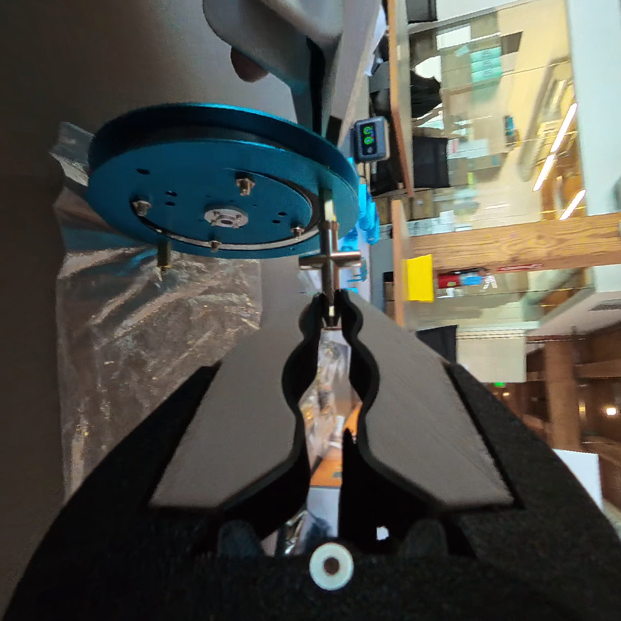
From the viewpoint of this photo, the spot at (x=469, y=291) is 163.6 inches away.
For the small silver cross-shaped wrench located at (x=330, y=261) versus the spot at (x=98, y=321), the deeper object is the spot at (x=98, y=321).
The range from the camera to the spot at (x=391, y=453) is 2.7 inches.
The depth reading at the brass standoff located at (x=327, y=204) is 6.0 inches.
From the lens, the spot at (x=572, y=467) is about 42.4 inches away.
